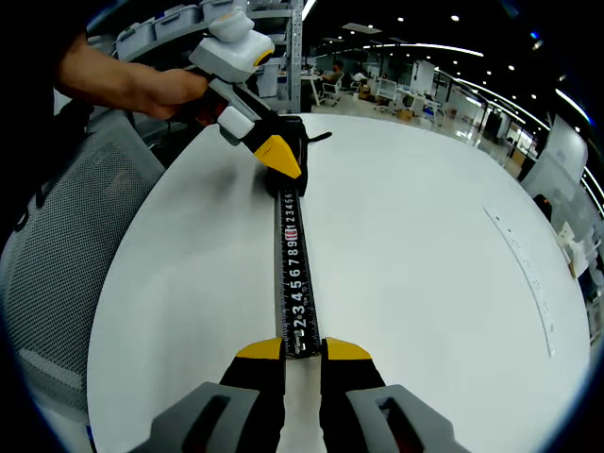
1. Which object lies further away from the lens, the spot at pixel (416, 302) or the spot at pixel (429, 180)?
spot at pixel (429, 180)
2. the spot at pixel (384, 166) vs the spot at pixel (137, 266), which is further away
spot at pixel (384, 166)
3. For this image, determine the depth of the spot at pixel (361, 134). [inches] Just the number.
15.9
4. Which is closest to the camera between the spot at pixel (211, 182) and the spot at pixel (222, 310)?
spot at pixel (222, 310)
